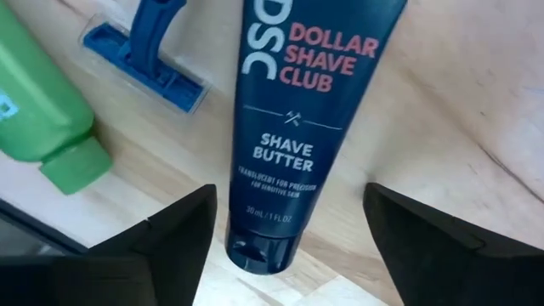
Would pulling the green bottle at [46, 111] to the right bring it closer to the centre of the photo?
Yes.
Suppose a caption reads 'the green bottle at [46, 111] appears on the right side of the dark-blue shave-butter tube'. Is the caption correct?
No.
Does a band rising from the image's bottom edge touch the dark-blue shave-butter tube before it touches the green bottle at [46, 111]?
No.
